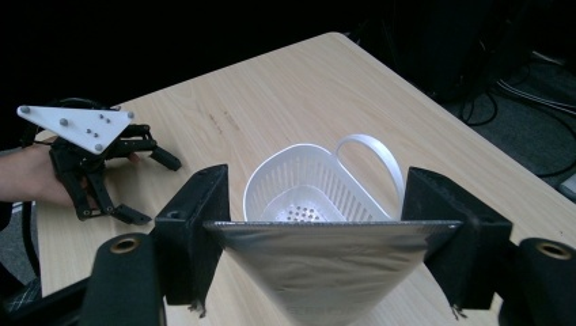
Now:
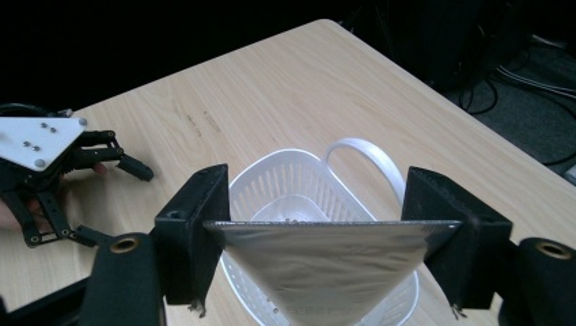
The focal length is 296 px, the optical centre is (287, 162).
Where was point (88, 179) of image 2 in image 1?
[123, 167]
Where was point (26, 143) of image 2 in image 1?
[88, 130]
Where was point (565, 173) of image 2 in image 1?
[560, 184]
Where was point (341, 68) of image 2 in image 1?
[349, 77]
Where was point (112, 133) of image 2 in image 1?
[147, 127]
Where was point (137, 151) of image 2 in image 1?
[166, 144]
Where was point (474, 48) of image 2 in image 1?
[475, 62]
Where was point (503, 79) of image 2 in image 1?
[503, 93]
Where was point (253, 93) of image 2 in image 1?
[268, 96]
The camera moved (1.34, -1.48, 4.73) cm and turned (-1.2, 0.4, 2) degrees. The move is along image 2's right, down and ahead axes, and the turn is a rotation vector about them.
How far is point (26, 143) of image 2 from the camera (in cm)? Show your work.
Match in image 1: (88, 130)
Lens distortion: small
With the camera's turn undone = (88, 130) rotated by (1.2, -0.4, -2) degrees = (83, 131)
Shift in x = 83 - 26 = 57 px
Pixels from centre = 83 - 287 = -204 px
Depth = (focal length * move right - pixels from centre * move ahead) / shift = (296 * 1.34 - (-204) * 4.73) / 57 = (396.64 - (-964.92)) / 57 = 1361.56 / 57 = 23.9 cm
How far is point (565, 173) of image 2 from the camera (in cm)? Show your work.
Match in image 1: (560, 184)
Lens distortion: small
With the camera's turn undone = (560, 184) rotated by (1.2, -0.4, -2) degrees = (556, 168)
Shift in x = 556 - 565 = -9 px, too small to triangulate
Estimated depth: about 110.7 cm
